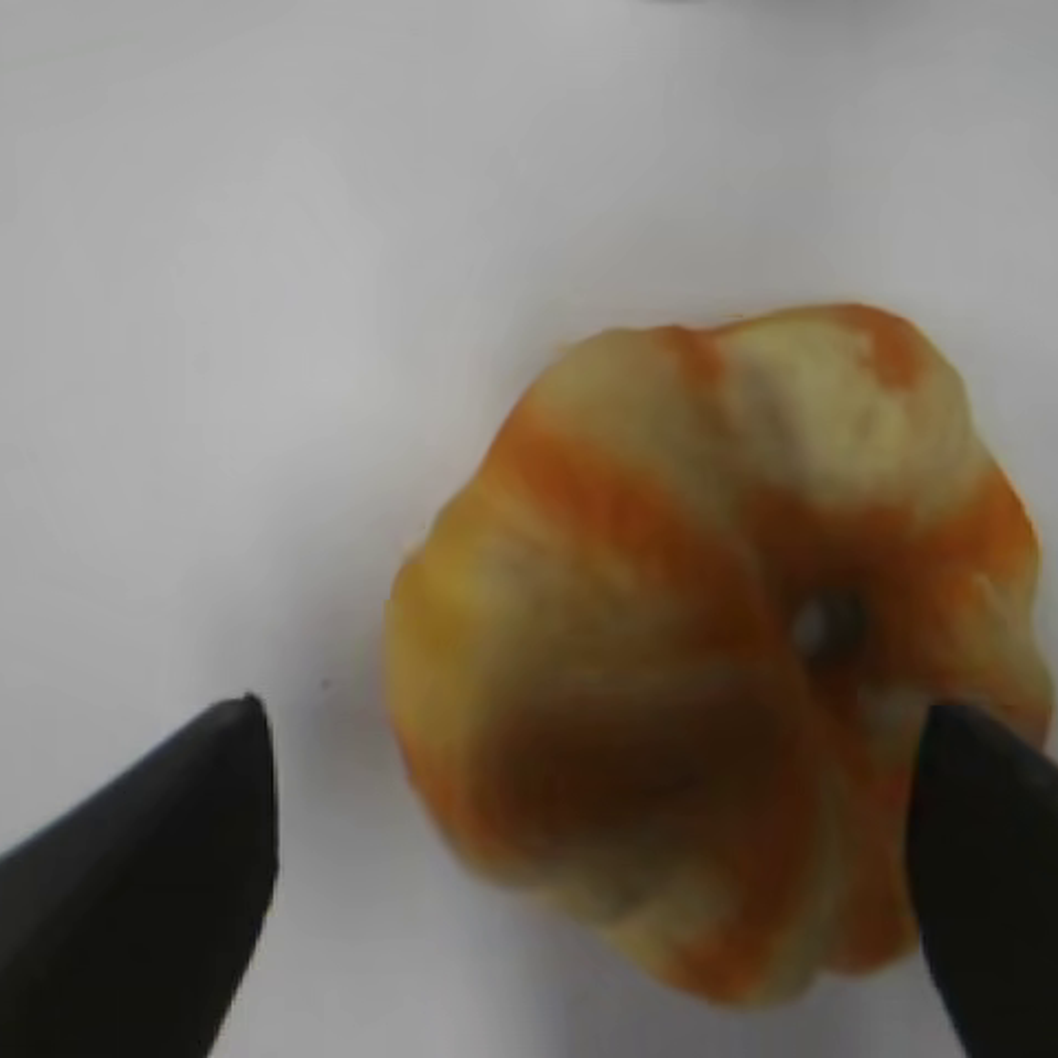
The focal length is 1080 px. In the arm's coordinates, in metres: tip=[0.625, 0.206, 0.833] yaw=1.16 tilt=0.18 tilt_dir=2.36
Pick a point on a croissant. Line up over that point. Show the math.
Croissant: at (721, 649)
Going straight down, the gripper lands at: (584, 741)
Gap right in the image ≈ 0.018 m
Gap up in the image ≈ 0.010 m
Image right, in the arm's axes = (cos(yaw), sin(yaw)) = (cos(1.16), sin(1.16)) = (0.399, 0.917)
Image up, in the arm's axes = (-sin(yaw), cos(yaw)) = (-0.917, 0.399)
Move = gap right · image right + gap up · image up = 0.018 · (0.399, 0.917) + 0.010 · (-0.917, 0.399) = (-0.002, 0.020) m
Target = tip + move = (0.625, 0.206) + (-0.002, 0.020) = (0.623, 0.226) m
Distance to move = √((-0.002)² + 0.020²) = 0.02010 m
Already lined up (within 0.02 m)? 0.02010 ≥ 0.02, so no
